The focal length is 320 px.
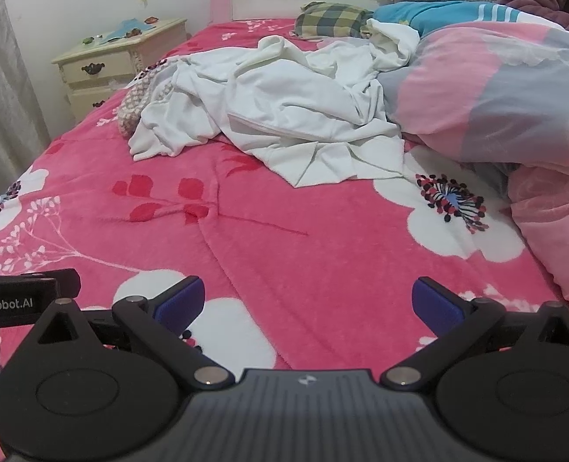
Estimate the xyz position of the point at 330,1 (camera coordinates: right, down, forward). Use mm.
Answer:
(156, -830, 963)

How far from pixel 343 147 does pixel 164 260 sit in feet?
0.950

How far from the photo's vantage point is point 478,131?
0.305m

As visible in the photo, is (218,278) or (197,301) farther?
(218,278)

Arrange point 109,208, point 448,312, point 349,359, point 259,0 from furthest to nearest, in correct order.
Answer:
point 259,0
point 109,208
point 349,359
point 448,312

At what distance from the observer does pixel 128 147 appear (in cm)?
54.0

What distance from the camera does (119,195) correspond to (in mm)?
456

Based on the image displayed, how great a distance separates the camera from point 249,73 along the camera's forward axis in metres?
0.495

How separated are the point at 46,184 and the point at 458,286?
66.2cm

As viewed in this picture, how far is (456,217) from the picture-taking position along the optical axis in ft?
1.190

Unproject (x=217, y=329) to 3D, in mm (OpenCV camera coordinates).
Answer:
(-64, 94, 295)

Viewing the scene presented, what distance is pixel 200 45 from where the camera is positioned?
93.6 centimetres

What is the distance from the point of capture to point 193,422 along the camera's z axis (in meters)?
0.047

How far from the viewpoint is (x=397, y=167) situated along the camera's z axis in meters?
0.440

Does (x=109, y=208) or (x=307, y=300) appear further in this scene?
(x=109, y=208)

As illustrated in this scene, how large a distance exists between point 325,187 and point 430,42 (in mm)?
269

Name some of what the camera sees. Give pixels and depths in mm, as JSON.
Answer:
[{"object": "teal garment", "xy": [442, 17], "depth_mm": 387}]

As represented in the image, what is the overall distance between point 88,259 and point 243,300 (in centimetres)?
22.5
